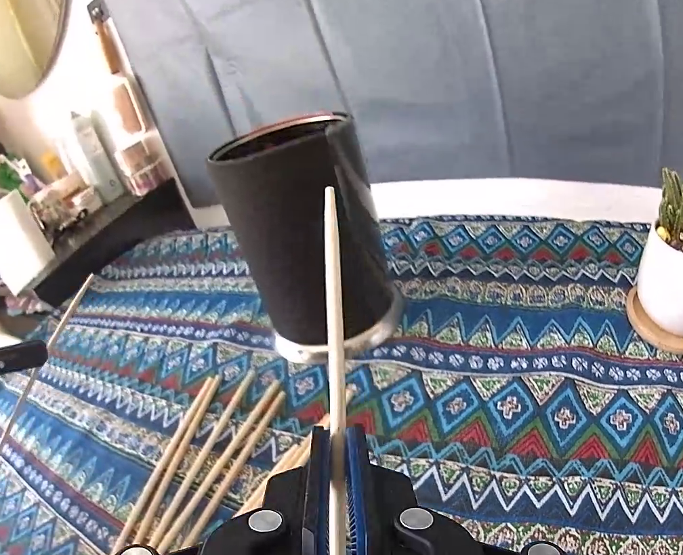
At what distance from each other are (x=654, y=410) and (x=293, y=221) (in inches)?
10.27

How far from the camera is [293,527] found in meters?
0.07

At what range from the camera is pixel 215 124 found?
0.64 m

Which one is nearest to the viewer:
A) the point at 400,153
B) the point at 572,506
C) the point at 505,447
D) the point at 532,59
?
the point at 572,506

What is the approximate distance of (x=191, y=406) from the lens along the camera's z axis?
308 millimetres

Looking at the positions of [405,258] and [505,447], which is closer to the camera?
[505,447]

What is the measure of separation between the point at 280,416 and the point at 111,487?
14.7 cm

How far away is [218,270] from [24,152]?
913mm

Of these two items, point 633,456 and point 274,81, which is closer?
point 633,456

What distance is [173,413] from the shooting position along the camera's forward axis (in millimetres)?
308

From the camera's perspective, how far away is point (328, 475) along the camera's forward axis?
0.09 m

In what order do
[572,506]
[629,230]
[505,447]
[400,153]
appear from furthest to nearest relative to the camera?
1. [400,153]
2. [629,230]
3. [505,447]
4. [572,506]

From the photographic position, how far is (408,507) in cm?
8.2

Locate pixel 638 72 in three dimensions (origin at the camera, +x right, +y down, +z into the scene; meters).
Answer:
(0.332, -0.246, 0.340)

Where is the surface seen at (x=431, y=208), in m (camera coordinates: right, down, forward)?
(0.124, -0.097, 0.561)

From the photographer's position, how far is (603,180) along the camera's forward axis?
0.44 meters

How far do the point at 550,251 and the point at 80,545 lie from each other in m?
0.47

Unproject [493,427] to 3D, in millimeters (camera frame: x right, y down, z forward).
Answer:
(92, 87, 225)

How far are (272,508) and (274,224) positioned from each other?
20.5 cm

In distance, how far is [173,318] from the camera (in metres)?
0.43

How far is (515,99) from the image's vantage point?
0.43 meters

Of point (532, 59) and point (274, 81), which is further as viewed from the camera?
point (274, 81)

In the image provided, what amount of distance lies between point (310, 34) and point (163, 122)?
345 millimetres
